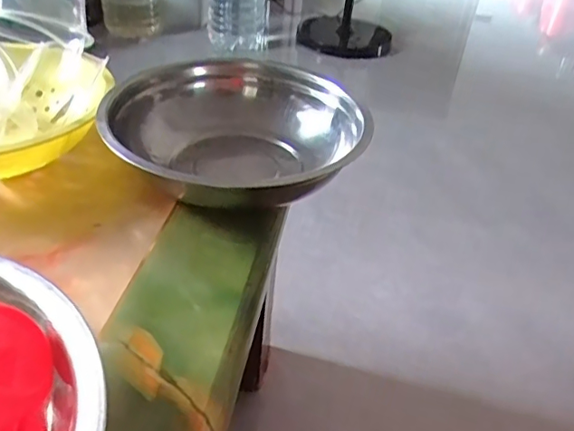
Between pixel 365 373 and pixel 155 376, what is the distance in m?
0.641

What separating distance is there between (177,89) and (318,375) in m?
0.581

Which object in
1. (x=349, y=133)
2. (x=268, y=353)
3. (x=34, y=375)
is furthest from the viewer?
(x=268, y=353)

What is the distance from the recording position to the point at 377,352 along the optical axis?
102.3 cm

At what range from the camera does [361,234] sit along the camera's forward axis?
1.413 meters

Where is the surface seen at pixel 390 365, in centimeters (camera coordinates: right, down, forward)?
(19.7, 28.5, 101.9)

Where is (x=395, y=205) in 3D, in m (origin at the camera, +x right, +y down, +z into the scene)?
(0.293, -0.028, 1.454)

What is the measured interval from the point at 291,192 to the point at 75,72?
11.99 inches

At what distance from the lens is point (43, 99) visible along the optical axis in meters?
0.624

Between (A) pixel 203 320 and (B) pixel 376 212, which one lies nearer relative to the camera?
(A) pixel 203 320

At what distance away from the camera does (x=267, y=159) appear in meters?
0.594

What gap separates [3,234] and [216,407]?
0.821 ft

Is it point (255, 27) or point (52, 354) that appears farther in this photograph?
point (255, 27)

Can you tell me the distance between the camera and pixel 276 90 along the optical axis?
60.4 centimetres

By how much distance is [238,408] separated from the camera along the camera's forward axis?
0.894 meters

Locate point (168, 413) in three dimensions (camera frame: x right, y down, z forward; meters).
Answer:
(-0.075, 0.126, 0.341)

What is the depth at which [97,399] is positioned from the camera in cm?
26.9

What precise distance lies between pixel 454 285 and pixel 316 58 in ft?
3.341

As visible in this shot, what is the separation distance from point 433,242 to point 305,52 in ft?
3.119

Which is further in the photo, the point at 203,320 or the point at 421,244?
the point at 421,244

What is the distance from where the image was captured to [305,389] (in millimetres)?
921

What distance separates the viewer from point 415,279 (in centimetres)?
157.7

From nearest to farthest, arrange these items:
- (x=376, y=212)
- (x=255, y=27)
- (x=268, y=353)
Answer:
(x=268, y=353)
(x=376, y=212)
(x=255, y=27)
